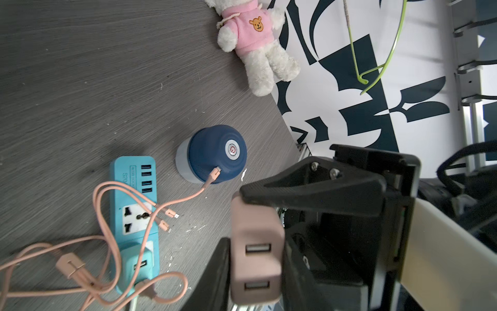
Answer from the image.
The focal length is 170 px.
open gripper how much for the dark blue cordless meat grinder near (215,154) in cm? Leave out the unit. 8.2
Of the two, the pink two-port USB adapter near (256,258) and the dark blue cordless meat grinder near (215,154), which one is farther back? dark blue cordless meat grinder
What distance is the blue power strip near (134,215) from the camera at in cm? Leave out the unit. 22.7
